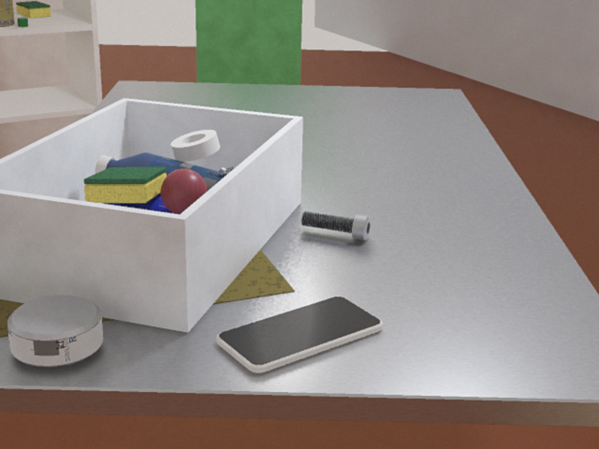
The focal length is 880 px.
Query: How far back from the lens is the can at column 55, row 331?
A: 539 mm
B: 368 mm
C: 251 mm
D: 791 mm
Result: D
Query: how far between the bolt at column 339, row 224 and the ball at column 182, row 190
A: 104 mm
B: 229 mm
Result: B
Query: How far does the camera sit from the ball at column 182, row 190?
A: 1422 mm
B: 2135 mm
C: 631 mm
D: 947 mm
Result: D
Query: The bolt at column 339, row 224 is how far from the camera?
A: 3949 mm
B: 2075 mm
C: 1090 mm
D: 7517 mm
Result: C
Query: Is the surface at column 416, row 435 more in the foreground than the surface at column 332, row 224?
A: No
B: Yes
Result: A
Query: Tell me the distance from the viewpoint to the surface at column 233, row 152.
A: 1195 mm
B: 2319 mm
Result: A
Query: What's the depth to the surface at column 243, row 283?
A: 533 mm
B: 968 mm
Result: B
